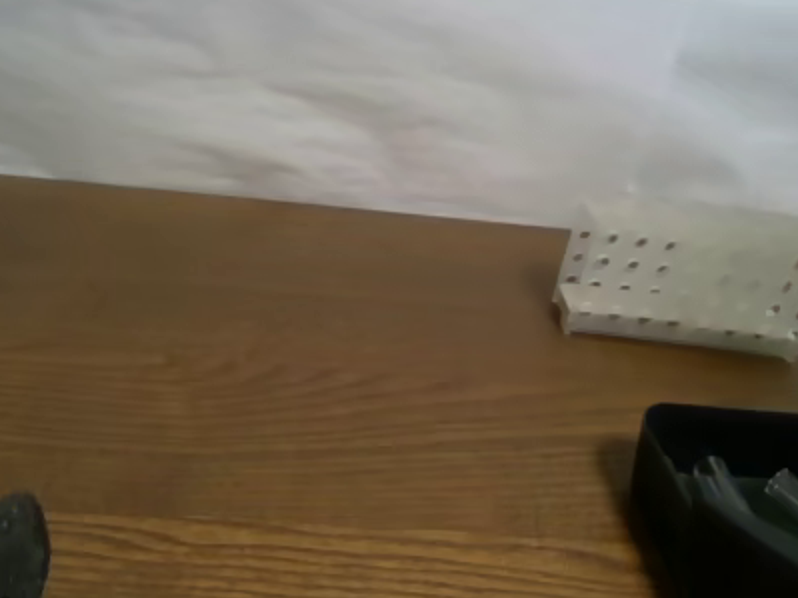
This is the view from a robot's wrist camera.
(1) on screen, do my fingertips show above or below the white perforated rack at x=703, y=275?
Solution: below
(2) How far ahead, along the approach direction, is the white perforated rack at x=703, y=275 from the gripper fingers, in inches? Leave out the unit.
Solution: 14.2
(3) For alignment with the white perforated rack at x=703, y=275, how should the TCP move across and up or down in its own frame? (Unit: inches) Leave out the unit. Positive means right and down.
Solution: 9.4, 4.7
